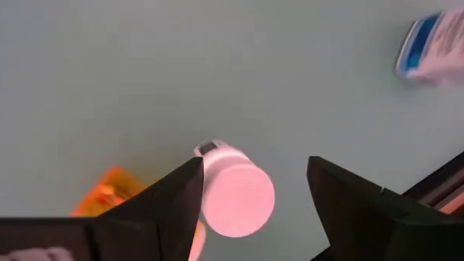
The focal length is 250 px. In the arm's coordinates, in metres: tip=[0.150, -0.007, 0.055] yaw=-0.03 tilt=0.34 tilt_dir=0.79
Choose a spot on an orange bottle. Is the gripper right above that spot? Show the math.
Orange bottle: pixel (106, 191)
Spot straight below the gripper: (249, 159)
Error right in the picture: about -0.077 m
Error up in the picture: about -0.031 m
Picture right, in the arm's axes = (cos(yaw), sin(yaw)) = (cos(-0.03), sin(-0.03)) = (1.000, -0.030)
Picture up, in the arm's axes = (-sin(yaw), cos(yaw)) = (0.030, 1.000)
Move = error right * picture right + error up * picture up = -0.077 * (1.000, -0.030) + (-0.031) * (0.030, 1.000) = (-0.078, -0.029) m
Goal = tip + move = (0.150, -0.007) + (-0.078, -0.029) = (0.072, -0.036) m
Distance to move = sqrt((-0.078)^2 + (-0.029)^2) = 0.083 m
Lined up (within 0.02 m)? 0.083 >= 0.02, so no
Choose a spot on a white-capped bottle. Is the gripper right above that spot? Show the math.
White-capped bottle: pixel (236, 195)
Spot straight below the gripper: (249, 159)
Error right in the picture: about -0.008 m
Error up in the picture: about -0.015 m
Picture right, in the arm's axes = (cos(yaw), sin(yaw)) = (cos(-0.03), sin(-0.03)) = (1.000, -0.030)
Picture up, in the arm's axes = (-sin(yaw), cos(yaw)) = (0.030, 1.000)
Move = error right * picture right + error up * picture up = -0.008 * (1.000, -0.030) + (-0.015) * (0.030, 1.000) = (-0.008, -0.015) m
Goal = tip + move = (0.150, -0.007) + (-0.008, -0.015) = (0.142, -0.022) m
Distance to move = sqrt((-0.008)^2 + (-0.015)^2) = 0.017 m
Lined up (within 0.02 m)? 0.017 < 0.02, so yes
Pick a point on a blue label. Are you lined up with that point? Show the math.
Blue label: pixel (438, 40)
Spot straight below the gripper: (249, 159)
Error right in the picture: about 0.152 m
Error up in the picture: about 0.071 m
Picture right, in the arm's axes = (cos(yaw), sin(yaw)) = (cos(-0.03), sin(-0.03)) = (1.000, -0.030)
Picture up, in the arm's axes = (-sin(yaw), cos(yaw)) = (0.030, 1.000)
Move = error right * picture right + error up * picture up = 0.152 * (1.000, -0.030) + 0.071 * (0.030, 1.000) = (0.154, 0.066) m
Goal = tip + move = (0.150, -0.007) + (0.154, 0.066) = (0.304, 0.059) m
Distance to move = sqrt(0.154^2 + 0.066^2) = 0.168 m
Lined up (within 0.02 m)? 0.168 >= 0.02, so no
